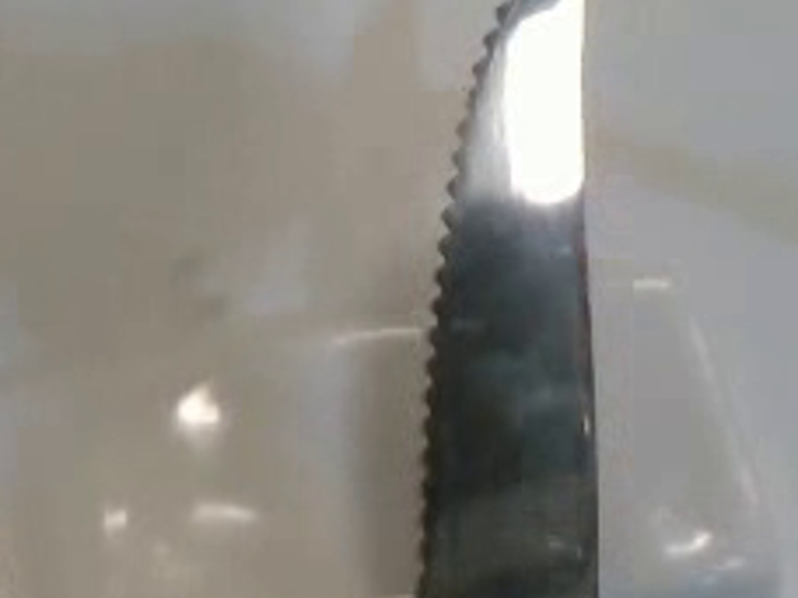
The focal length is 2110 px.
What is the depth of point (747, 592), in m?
0.229
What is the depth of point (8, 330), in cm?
25.9
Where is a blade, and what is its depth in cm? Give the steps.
Position in the image: (519, 456)
Opposite edges: (425, 421), (593, 425)
Size in pixels = sqrt((593 - 425)^2 + (425 - 421)^2) = 168 px
Physical size: about 1.4 cm
Distance = focal length * physical size / size in pixels = 2110 * 1.4 / 168 = 17.6 cm
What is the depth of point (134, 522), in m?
0.231
